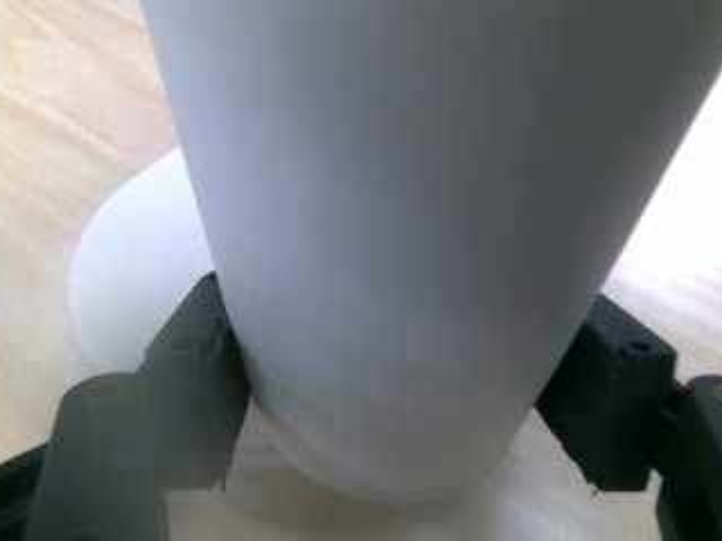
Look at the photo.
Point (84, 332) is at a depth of 4.7 inches.
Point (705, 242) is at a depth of 6.4 inches.
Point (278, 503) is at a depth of 4.2 inches.
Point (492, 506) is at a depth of 4.4 inches.
